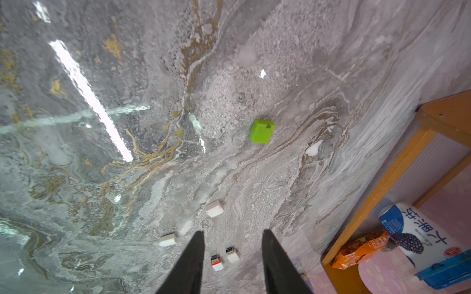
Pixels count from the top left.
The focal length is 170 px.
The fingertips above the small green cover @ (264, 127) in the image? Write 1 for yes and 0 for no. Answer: 0.
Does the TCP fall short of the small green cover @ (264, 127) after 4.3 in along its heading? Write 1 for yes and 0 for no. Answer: 0
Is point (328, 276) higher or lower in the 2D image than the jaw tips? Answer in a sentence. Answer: In the 2D image, point (328, 276) appears lower than the jaw tips.
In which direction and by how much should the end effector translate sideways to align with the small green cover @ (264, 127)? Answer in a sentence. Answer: The left/right gap between the gripper fingers and the small green cover @ (264, 127) measures 2.5 cm to the right.
